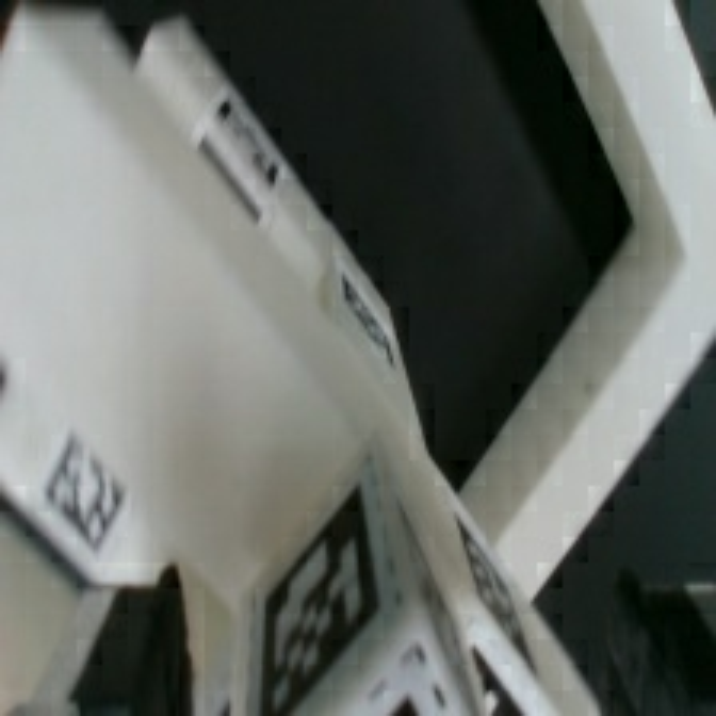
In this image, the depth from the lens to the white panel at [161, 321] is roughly 88 mm.
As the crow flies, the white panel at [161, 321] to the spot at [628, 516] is 200 mm.
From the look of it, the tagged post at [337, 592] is 76 mm from the camera.
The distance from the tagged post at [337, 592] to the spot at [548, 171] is 142 mm.
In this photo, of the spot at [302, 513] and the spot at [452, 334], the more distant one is the spot at [452, 334].
